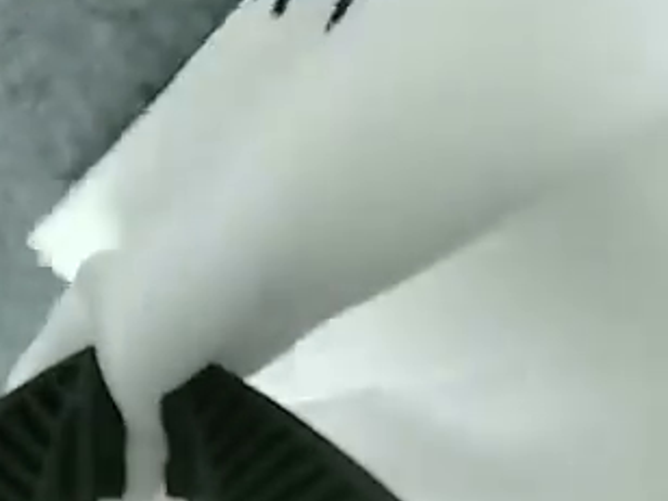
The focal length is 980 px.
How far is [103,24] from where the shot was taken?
8.04 inches

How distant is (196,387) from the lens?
12.3cm

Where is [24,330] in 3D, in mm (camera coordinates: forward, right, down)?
(210, -68, 18)

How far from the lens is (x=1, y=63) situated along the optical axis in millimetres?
207

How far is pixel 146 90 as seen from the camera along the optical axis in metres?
0.204

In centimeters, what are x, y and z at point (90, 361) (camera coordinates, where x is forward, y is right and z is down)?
(12.4, -3.1, 1.4)

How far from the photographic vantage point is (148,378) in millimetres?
128

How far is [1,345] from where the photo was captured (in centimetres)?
21.1

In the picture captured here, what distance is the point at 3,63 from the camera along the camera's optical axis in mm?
207

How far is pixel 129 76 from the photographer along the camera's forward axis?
0.204m
